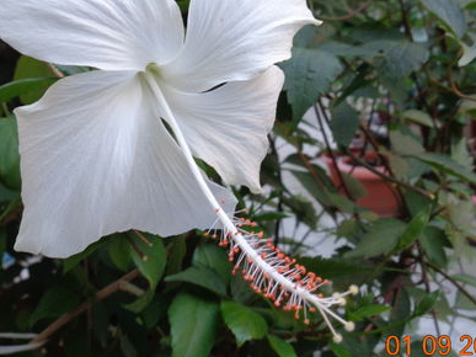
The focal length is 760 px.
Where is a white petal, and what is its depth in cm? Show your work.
Location: (101, 168)
Opposite edges: (20, 128), (229, 212)
Span in the image = √((229 - 20)² + (212 - 128)²) = 225 px
Actual span ≈ 5.8 cm
Distance = focal length × actual span / span in the image = 760 × 5.8 / 225 = 19.6 cm
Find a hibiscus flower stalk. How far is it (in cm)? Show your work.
Location: (261, 249)
Opposite edges: (145, 72), (335, 340)
Span in the image = √((335 - 145)² + (340 - 72)²) = 329 px
Actual span ≈ 8.7 cm
Distance = focal length × actual span / span in the image = 760 × 8.7 / 329 = 20.1 cm
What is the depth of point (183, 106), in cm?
21.1
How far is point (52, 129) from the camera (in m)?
0.192
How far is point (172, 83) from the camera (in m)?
0.208
